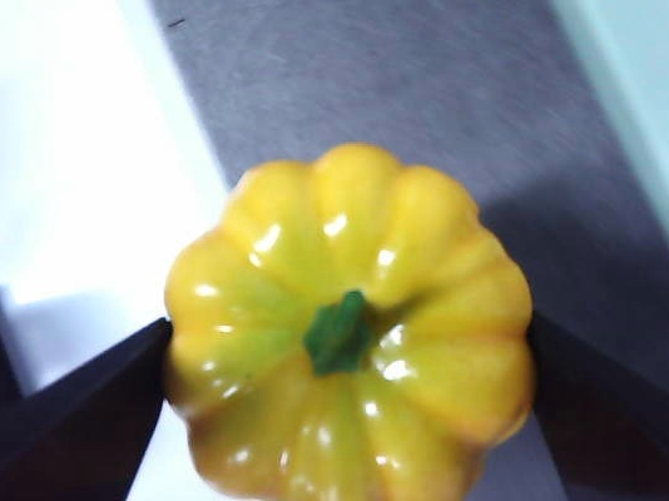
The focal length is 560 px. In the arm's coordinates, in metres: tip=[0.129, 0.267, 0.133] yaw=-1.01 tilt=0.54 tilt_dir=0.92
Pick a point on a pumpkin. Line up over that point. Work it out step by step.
Pumpkin: at (348, 320)
Going straight down, the gripper lands at: (350, 334)
Offset right in the image ~ 0.004 m
Offset up in the image ~ 0.005 m
Image right, in the arm's axes = (cos(yaw), sin(yaw)) = (cos(-1.01), sin(-1.01)) = (0.532, -0.847)
Image up, in the arm's axes = (-sin(yaw), cos(yaw)) = (0.847, 0.532)
Move = offset right * image right + offset up * image up = 0.004 * (0.532, -0.847) + 0.005 * (0.847, 0.532) = (0.006, -0.001) m
New position = tip + move = (0.129, 0.267) + (0.006, -0.001) = (0.135, 0.266) m
Length of the move = sqrt(0.006**2 + (-0.001)**2) = 0.006 m
Lined up already (within 0.02 m)? 0.006 < 0.02, so yes
